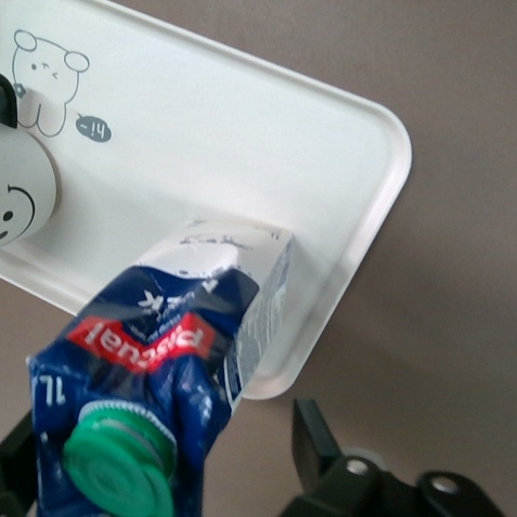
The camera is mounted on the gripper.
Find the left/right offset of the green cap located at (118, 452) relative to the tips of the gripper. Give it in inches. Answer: Around 0.5 inches left.
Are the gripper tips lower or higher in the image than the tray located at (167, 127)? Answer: The gripper tips are lower in the image.
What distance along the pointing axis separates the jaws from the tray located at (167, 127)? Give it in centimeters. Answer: 13.4 centimeters.
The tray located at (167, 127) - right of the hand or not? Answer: No
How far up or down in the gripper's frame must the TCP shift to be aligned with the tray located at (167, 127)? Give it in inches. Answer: It's 5.2 inches up.
